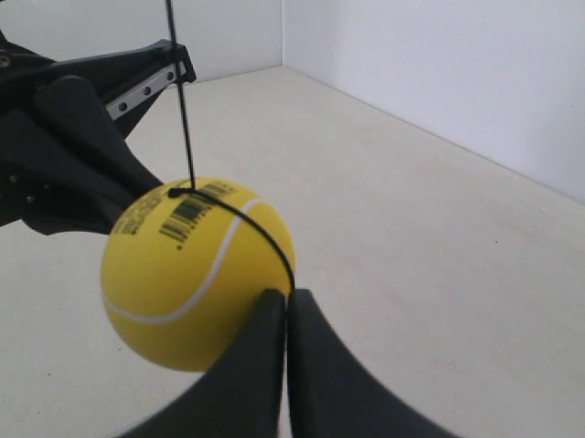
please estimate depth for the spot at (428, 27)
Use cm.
About 66.6 cm.
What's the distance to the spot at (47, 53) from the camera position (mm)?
About 763 mm.
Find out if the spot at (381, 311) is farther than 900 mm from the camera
No.
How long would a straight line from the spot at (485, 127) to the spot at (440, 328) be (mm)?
About 360 mm.
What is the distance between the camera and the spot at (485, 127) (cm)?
About 63.5 cm.
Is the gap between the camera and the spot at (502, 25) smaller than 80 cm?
Yes.
